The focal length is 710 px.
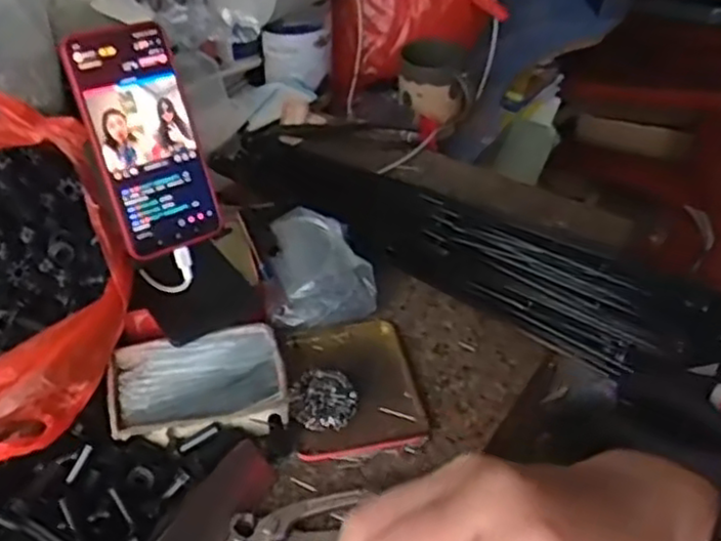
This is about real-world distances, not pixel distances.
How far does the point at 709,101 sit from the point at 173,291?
1135 millimetres

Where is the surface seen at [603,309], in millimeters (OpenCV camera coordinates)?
(198, 32, 595)

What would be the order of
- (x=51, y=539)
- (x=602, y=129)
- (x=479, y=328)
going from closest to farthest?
(x=51, y=539)
(x=479, y=328)
(x=602, y=129)

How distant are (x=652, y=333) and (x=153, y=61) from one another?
17.14 inches

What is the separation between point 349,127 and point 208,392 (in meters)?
0.421

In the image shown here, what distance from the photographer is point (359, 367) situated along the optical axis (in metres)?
0.571

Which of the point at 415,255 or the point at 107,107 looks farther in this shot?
the point at 415,255

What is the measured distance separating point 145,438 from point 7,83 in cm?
38.2

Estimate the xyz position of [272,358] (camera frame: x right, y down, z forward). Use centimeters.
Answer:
(-6.9, 6.8, 55.3)

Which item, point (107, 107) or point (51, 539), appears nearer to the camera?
point (51, 539)

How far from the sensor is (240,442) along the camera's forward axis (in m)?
0.500

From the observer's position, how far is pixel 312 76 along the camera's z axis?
3.057ft

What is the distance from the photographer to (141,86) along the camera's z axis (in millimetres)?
507

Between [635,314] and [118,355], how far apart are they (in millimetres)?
411

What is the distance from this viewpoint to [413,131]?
0.853 m

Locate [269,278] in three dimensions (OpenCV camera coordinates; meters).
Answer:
(-0.076, 0.006, 0.592)

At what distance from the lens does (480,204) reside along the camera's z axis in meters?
0.722

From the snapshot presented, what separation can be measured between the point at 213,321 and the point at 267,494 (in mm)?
140

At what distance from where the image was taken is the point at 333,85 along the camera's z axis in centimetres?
96.8

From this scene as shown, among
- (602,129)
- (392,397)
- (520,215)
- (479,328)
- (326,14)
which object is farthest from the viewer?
(602,129)

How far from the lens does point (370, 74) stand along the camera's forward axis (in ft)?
3.254

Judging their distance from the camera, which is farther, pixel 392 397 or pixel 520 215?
pixel 520 215

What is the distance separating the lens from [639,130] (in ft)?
5.138
